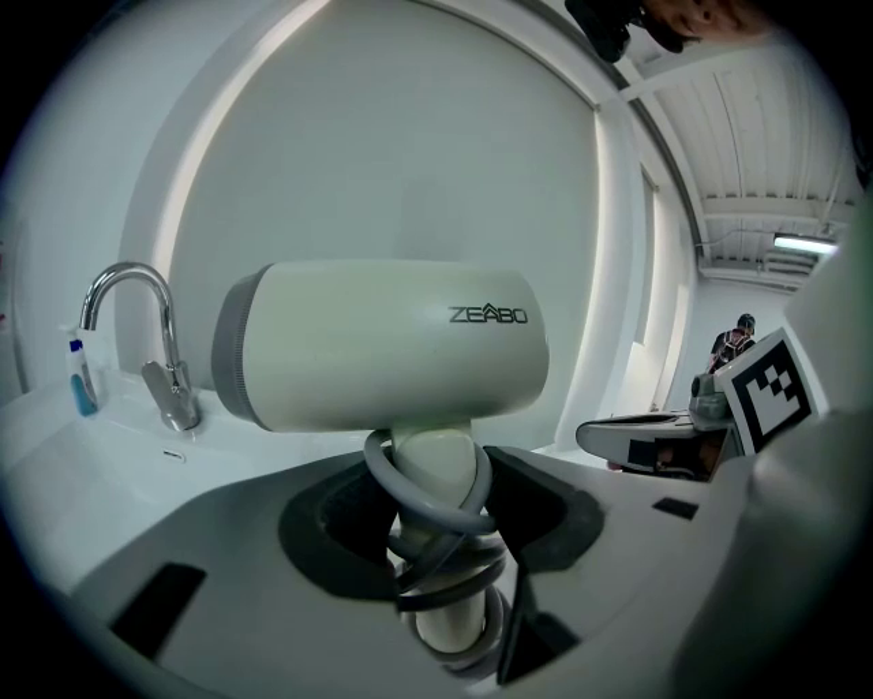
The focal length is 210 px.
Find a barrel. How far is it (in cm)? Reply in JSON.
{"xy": [383, 340], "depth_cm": 6.6}
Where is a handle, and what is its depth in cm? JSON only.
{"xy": [441, 478], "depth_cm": 7.4}
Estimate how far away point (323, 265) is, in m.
0.07
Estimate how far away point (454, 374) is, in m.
0.07
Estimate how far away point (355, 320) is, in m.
0.07
